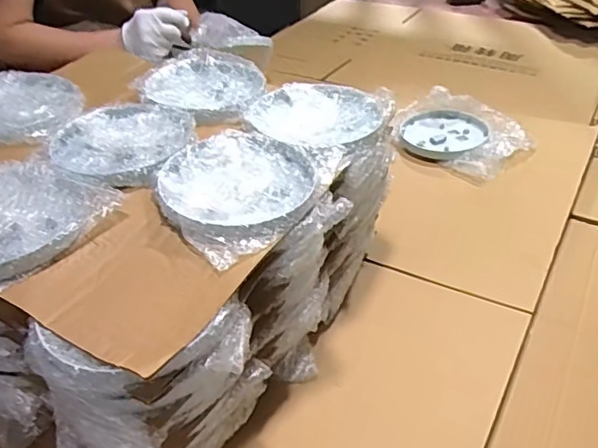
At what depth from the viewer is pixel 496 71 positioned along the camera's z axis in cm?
109.5

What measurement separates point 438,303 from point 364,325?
0.308ft

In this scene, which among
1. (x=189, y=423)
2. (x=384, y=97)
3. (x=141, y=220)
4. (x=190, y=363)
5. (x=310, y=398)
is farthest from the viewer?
(x=384, y=97)

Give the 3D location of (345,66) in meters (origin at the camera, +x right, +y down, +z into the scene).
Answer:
(0.096, -0.329, 1.117)

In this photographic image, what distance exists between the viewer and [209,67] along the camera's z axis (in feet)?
2.09

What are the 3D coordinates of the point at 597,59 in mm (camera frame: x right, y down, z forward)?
(609, -337, 1122)

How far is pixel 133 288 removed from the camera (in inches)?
15.05

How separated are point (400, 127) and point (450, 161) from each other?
0.376 feet

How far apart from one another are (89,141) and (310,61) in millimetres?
715

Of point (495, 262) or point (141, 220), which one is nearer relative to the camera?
point (141, 220)

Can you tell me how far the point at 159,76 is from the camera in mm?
614

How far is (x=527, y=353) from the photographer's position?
57.7 centimetres

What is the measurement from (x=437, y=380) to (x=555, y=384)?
130mm

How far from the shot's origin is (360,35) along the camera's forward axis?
1.26 m

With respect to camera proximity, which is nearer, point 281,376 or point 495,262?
point 281,376

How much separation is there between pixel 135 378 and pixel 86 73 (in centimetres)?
53.2

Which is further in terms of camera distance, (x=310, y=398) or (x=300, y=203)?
(x=310, y=398)

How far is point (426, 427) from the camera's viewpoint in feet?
1.59

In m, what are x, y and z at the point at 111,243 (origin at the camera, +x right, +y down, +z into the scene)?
(-0.152, 0.016, 0.421)

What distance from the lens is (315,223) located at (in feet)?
1.45

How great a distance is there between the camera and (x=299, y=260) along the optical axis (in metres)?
0.45

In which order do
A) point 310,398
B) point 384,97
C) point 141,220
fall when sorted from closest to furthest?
point 141,220 → point 310,398 → point 384,97

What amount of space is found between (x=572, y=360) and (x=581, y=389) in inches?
1.40
